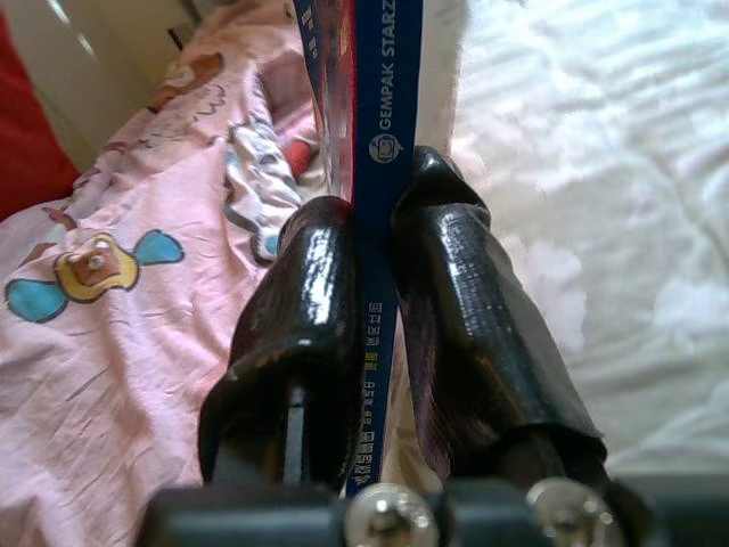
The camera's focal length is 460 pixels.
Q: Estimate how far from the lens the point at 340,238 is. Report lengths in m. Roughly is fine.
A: The point at 340,238 sits about 0.07 m away.
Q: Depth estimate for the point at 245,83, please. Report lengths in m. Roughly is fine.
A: I'd say 0.55 m.
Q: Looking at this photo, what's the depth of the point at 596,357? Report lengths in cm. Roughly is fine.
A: Depth: 25 cm.
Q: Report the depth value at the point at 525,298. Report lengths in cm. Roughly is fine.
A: About 7 cm from the camera.
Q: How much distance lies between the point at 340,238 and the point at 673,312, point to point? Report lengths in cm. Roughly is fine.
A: ~26 cm
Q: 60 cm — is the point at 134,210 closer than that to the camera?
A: yes
